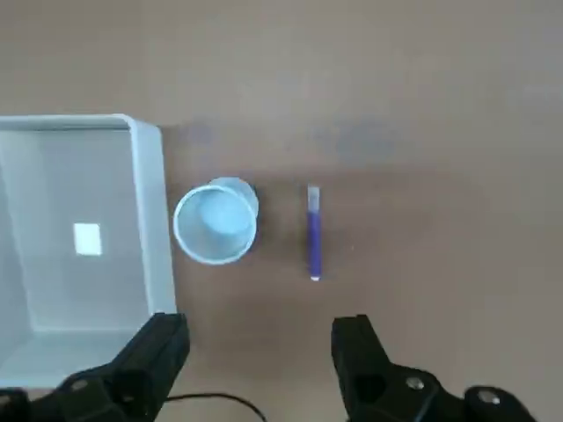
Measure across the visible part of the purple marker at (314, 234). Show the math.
Actual size ≈ 13.3 cm
Edge pixels: (314, 185), (314, 280)
Apparent size = 280 - 185 = 95 px
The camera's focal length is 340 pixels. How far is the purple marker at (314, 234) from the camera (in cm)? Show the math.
Distance from the camera = focal length · actual size / apparent size = 340 · 13.3 / 95 = 47.6 cm
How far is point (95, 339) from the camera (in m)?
0.492
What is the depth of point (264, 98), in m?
0.432
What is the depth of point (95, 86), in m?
0.427
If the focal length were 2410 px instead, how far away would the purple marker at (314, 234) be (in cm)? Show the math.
Distance from the camera = focal length · actual size / apparent size = 2410 · 13.3 / 95 = 337.4 cm
